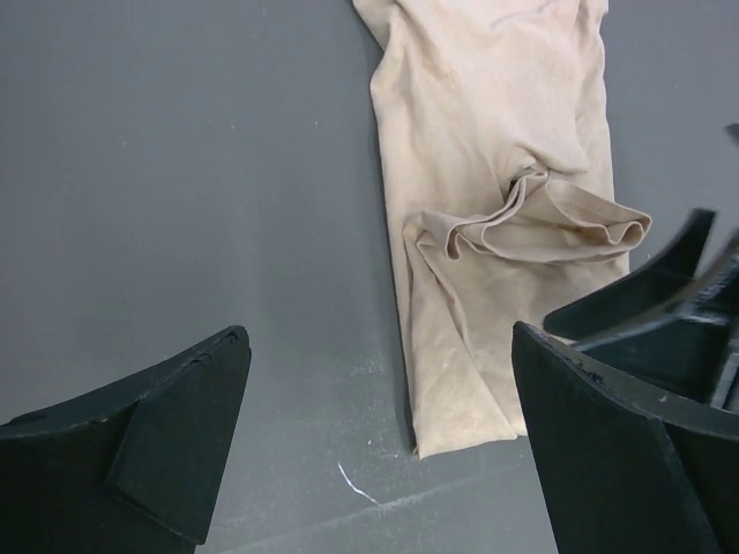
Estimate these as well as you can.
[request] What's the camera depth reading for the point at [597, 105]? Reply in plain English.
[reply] The range from the camera to the point at [597, 105] is 0.413 m.
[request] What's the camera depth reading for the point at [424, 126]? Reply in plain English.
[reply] The range from the camera to the point at [424, 126] is 0.334 m.
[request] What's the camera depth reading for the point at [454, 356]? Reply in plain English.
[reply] The range from the camera to the point at [454, 356] is 0.296 m.
